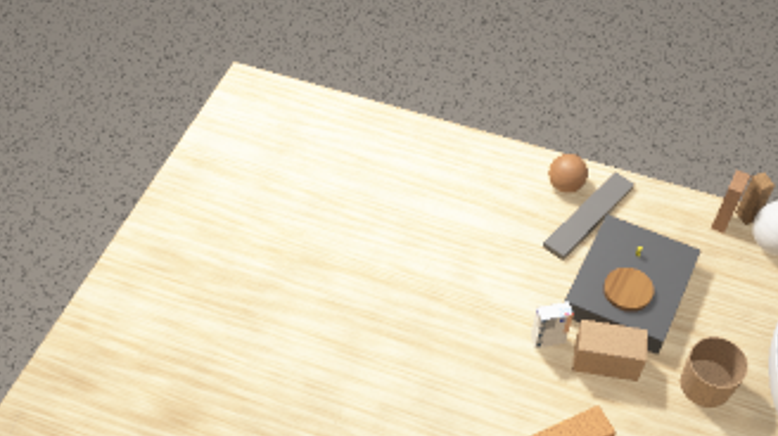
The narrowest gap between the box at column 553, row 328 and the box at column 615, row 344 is 0.01 m.
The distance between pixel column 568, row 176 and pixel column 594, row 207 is 0.04 m.
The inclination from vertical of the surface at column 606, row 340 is 89°.
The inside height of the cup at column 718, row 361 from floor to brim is 0.04 m.
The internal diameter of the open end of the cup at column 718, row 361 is 0.05 m.
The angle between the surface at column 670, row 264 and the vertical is 90°.
